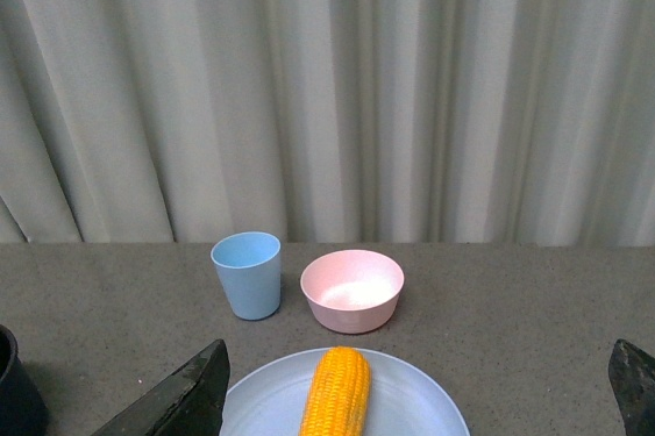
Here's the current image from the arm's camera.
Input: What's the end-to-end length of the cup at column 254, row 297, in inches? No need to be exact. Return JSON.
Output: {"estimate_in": 4}
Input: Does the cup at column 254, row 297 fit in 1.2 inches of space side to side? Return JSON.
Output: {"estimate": false}
